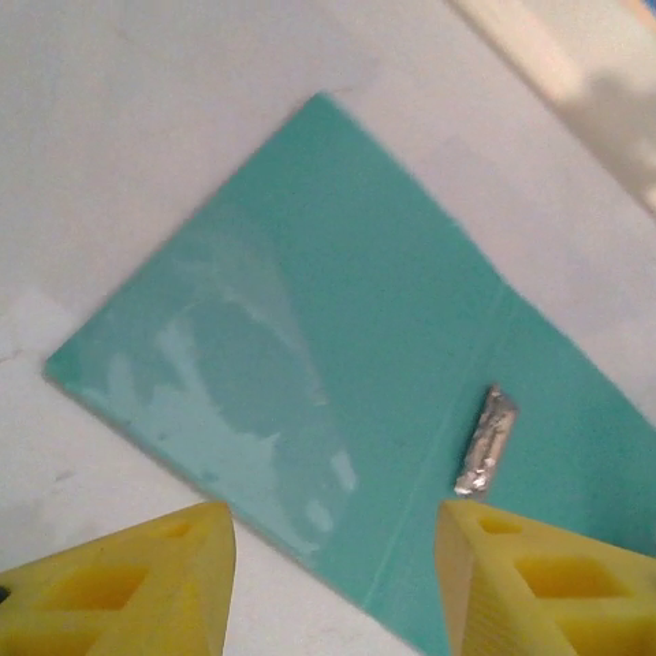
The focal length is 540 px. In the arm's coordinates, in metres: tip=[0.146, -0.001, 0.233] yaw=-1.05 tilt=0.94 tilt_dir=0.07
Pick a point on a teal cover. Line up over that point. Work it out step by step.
Teal cover: at (305, 349)
Where the gripper would land: (114, 533)
Gap right in the image ≈ 0.109 m
Gap up in the image ≈ 0.117 m
Image right, in the arm's axes = (cos(yaw), sin(yaw)) = (cos(-1.05), sin(-1.05)) = (0.498, -0.867)
Image up, in the arm's axes = (-sin(yaw), cos(yaw)) = (0.867, 0.498)
Move = gap right * image right + gap up * image up = 0.109 * (0.498, -0.867) + 0.117 * (0.867, 0.498) = (0.156, -0.036) m
Target = tip + move = (0.146, -0.001) + (0.156, -0.036) = (0.302, -0.037) m
Length of the move = sqrt(0.156^2 + (-0.036)^2) = 0.160 m
Lined up to begin with (within 0.02 m)? 0.160 >= 0.02, so no
